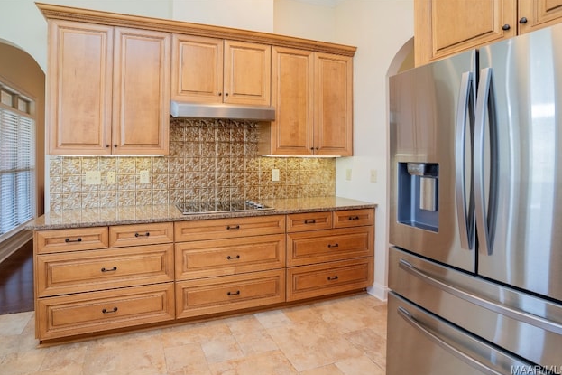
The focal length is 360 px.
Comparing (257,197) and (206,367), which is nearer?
(206,367)

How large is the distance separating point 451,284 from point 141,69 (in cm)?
264

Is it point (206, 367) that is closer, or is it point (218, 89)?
point (206, 367)

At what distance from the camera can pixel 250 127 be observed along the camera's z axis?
3.52 m

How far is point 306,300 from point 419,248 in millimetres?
1765

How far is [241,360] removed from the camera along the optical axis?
2.26 metres

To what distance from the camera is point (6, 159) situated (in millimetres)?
4743

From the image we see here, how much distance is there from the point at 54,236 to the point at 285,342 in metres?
1.71

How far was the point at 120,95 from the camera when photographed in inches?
110

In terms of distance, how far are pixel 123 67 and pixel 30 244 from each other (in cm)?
412

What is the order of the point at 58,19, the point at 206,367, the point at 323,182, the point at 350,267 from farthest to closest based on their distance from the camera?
1. the point at 323,182
2. the point at 350,267
3. the point at 58,19
4. the point at 206,367

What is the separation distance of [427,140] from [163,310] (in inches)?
84.8

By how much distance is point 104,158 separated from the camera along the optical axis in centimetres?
304

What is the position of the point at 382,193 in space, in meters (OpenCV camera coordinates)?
(0.93, 0.06, 3.26)

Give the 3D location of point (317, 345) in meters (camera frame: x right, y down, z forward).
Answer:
(0.25, 1.09, 2.44)

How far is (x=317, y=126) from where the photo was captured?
11.3 ft

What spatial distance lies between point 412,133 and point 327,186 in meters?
2.33

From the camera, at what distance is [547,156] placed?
111 centimetres

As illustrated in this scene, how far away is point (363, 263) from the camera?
10.9 feet

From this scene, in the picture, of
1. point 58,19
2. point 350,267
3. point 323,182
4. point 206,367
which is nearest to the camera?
point 206,367

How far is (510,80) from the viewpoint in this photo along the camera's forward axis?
1196mm

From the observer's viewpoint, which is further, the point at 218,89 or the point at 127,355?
the point at 218,89

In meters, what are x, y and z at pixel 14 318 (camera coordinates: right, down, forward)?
(-2.12, 1.04, 2.82)
